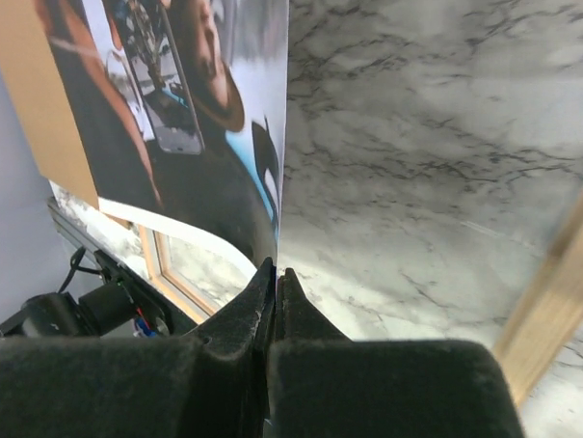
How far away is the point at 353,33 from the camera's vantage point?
167 millimetres

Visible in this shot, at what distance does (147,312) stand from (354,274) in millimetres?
388

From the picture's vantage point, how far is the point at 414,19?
0.147 metres

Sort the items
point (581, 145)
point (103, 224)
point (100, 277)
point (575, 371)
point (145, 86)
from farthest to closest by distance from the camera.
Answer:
point (100, 277), point (103, 224), point (145, 86), point (575, 371), point (581, 145)

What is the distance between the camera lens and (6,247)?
0.676 m

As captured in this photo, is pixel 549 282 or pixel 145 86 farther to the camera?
pixel 145 86

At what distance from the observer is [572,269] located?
0.127m

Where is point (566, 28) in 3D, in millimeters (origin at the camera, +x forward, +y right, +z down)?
(118, 87, -60)

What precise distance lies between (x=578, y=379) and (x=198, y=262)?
0.979 feet

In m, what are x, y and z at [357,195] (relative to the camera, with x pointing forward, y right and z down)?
(0.201, 0.035, -0.013)

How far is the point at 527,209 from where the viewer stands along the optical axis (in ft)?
0.480

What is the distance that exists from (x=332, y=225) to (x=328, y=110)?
66 mm

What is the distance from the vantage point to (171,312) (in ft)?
1.575

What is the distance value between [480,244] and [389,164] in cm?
5.5

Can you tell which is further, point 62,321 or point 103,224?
point 103,224

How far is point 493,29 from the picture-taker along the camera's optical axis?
0.131m

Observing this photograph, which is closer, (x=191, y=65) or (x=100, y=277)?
(x=191, y=65)

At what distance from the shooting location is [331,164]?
20.5cm

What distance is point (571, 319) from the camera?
13.2 centimetres

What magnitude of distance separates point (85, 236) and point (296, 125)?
21.13 inches

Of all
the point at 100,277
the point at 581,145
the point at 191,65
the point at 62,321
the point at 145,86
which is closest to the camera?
the point at 581,145

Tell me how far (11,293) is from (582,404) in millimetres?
855

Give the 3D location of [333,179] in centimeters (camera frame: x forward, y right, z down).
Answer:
(20.8, 2.3, -2.1)
